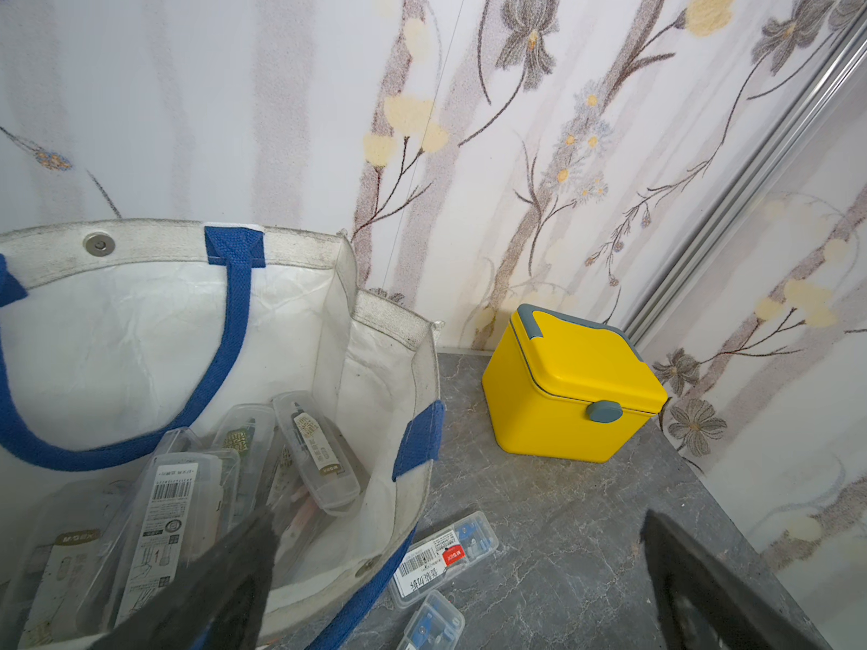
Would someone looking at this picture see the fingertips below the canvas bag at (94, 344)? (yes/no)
yes

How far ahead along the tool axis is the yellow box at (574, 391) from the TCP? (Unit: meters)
roughly 0.299 meters

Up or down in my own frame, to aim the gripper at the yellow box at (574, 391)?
down

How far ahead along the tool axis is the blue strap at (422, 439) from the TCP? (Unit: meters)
roughly 0.098 meters

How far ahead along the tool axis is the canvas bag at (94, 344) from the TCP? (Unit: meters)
roughly 0.150 meters

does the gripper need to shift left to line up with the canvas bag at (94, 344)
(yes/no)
yes

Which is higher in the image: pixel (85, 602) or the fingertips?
the fingertips

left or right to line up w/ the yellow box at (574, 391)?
right

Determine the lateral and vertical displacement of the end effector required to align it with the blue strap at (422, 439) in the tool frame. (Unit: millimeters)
21 millimeters left and 64 millimeters down

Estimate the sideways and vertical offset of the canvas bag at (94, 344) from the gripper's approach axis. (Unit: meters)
0.246 meters left and 0.035 meters down

